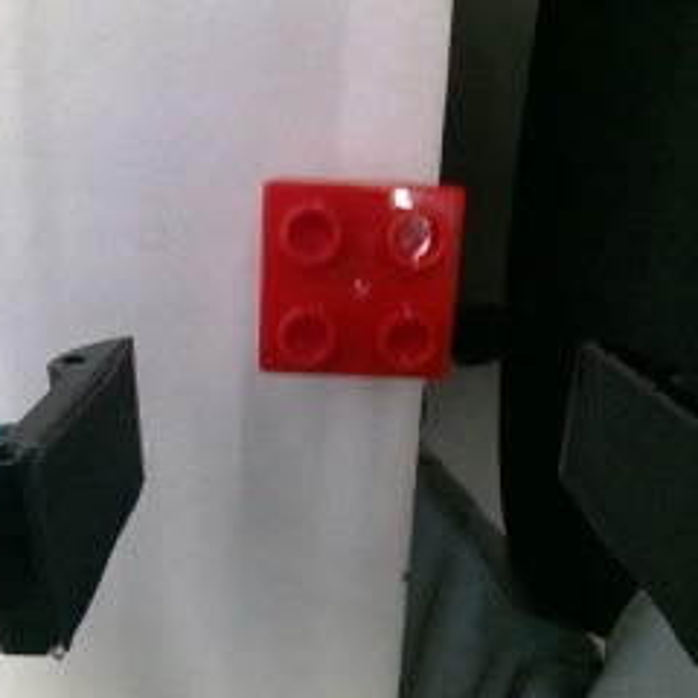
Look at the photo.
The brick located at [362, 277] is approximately 0.030 m in width.
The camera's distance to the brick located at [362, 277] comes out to 0.096 m.
